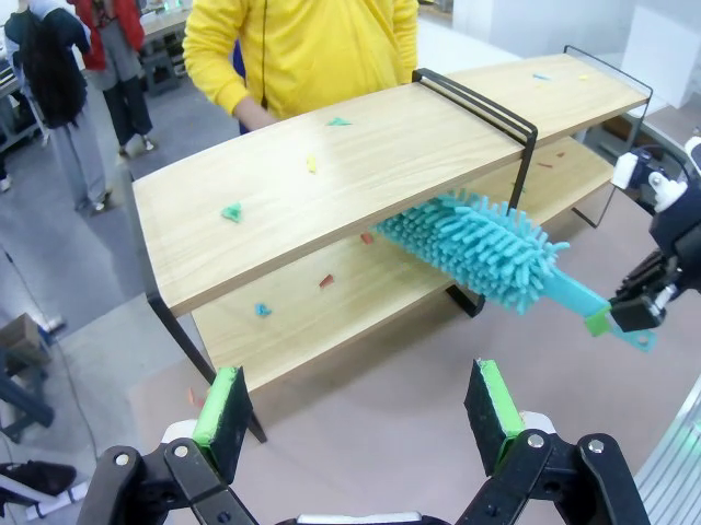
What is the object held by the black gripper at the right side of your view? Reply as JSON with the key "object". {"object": "teal duster with chunky, finger-like bristles"}
the depth at the shelves @ (x=363, y=164) in metres? Approximately 0.381 m
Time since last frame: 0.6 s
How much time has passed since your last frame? It has been 0.6 s since my last frame.
Estimate the distance between the camera and the yellow sweater @ (x=297, y=44). (in metres) Approximately 0.680 m
At what distance from the camera does the point at (x=448, y=480) appear in metres? Approximately 0.489 m
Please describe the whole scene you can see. A two-level wooden shelf unit with a black metal frame stands on a table, with small colourful scraps scattered over its boards. A gripper on the right holds a fluffy teal tool against the shelf, while two gripper fingers with green pads show at the bottom. Behind the table is a person in yellow, and other people stand on the grey floor in the background.
quick check: the point at (x=23, y=345) or the point at (x=611, y=23) closer to cam? The point at (x=23, y=345)
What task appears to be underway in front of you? A robot arm seems to be cleaning scraps off a small wooden shelf unit with a duster.
